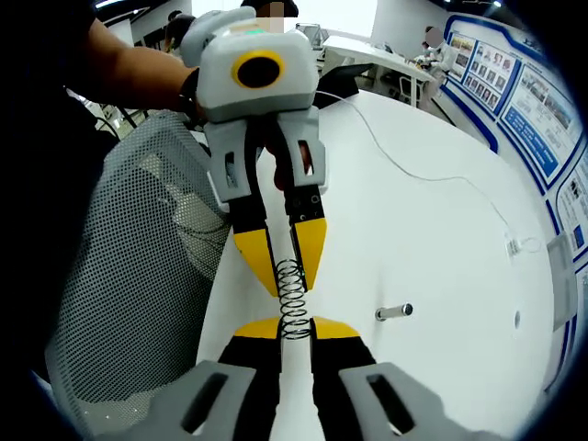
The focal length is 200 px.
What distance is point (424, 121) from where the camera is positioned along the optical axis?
447 mm

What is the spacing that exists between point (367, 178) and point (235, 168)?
240 millimetres

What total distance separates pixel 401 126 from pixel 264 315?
0.52 meters

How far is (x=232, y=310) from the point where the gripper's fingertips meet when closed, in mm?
105

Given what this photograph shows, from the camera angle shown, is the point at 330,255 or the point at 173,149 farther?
the point at 330,255

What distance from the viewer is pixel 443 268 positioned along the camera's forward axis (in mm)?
224

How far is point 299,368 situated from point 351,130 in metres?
0.42

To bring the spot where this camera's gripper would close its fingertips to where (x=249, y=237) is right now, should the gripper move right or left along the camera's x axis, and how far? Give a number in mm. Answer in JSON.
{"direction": "left", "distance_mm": 35}

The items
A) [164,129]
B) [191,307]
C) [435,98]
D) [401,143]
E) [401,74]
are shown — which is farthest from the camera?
[435,98]

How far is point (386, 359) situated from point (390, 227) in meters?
0.18

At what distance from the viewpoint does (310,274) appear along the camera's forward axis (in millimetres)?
127

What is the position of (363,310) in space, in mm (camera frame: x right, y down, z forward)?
(75, 95, 198)

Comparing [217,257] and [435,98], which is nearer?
[217,257]

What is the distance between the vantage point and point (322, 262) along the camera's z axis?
22.5 cm

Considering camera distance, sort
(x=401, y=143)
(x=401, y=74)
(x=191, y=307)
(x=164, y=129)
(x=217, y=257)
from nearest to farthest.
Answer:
(x=164, y=129) → (x=191, y=307) → (x=217, y=257) → (x=401, y=143) → (x=401, y=74)

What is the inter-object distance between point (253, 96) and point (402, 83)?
2.37 m

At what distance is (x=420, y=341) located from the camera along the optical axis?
17.6 cm

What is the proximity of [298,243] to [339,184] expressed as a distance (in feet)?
0.62

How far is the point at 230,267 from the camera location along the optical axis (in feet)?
0.71

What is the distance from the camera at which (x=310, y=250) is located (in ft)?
0.41

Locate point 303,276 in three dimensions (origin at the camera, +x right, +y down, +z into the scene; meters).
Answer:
(0.004, 0.034, 0.129)

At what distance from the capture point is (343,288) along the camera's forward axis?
21.1cm

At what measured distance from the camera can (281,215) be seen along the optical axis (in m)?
0.25

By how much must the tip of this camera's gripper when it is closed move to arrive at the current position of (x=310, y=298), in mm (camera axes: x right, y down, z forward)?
(10, 17, 78)

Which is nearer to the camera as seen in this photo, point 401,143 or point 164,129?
point 164,129

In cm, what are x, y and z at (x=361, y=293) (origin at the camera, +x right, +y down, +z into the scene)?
(7.5, 7.8, 20.8)

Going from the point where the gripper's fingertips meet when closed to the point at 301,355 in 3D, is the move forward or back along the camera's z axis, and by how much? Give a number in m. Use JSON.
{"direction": "forward", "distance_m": 0.047}
